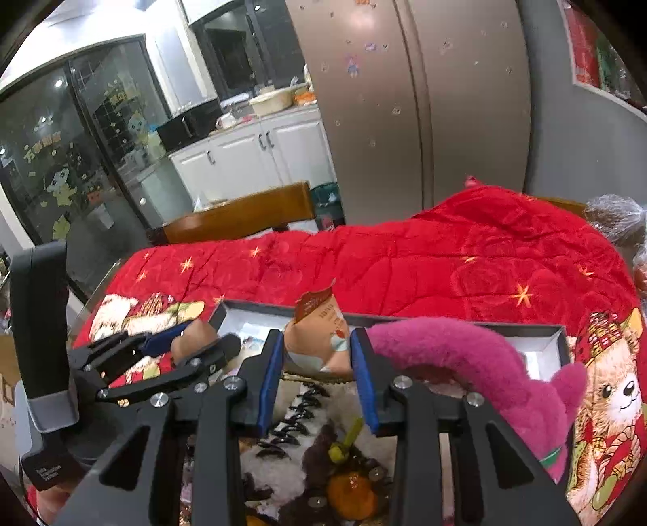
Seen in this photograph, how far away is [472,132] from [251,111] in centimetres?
141.5

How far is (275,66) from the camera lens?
1.34 m

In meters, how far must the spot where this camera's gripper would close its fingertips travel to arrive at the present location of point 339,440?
0.06

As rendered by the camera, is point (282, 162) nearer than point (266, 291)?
No

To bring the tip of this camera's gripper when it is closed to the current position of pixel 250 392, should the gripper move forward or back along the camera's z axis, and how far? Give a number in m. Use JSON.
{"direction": "back", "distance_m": 0.055}

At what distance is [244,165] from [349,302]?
62.69 inches

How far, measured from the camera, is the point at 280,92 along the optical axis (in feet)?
4.09

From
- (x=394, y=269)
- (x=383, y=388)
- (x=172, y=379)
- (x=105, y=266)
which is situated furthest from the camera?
(x=105, y=266)

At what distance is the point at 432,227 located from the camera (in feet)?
0.91

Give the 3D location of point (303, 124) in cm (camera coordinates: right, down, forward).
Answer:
(-7.8, -85.2, 127.1)

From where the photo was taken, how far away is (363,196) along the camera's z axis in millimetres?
1101

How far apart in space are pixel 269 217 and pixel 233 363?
360 millimetres

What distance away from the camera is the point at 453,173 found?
34.30 inches

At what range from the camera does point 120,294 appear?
0.36m

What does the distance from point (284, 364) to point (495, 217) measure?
28.5cm

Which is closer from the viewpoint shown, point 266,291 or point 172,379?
point 172,379

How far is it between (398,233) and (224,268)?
0.768ft

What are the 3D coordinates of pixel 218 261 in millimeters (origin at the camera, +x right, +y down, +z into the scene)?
(-142, -14, 344)

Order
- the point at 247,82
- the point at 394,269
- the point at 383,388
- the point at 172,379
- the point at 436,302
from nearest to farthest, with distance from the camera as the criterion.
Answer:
the point at 383,388
the point at 172,379
the point at 436,302
the point at 394,269
the point at 247,82

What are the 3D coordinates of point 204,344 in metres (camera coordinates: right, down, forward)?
(-0.077, 0.050, 0.152)

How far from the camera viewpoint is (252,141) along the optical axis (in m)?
1.40

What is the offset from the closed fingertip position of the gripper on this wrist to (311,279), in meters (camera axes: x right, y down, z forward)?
(-0.006, -0.027, 0.141)

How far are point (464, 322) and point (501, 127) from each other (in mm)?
1025

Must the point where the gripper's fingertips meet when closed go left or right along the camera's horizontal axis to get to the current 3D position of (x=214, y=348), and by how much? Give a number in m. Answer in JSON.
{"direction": "left", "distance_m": 0.067}

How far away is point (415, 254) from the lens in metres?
0.26

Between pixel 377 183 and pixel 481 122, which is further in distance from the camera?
pixel 377 183

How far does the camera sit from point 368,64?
0.65 m
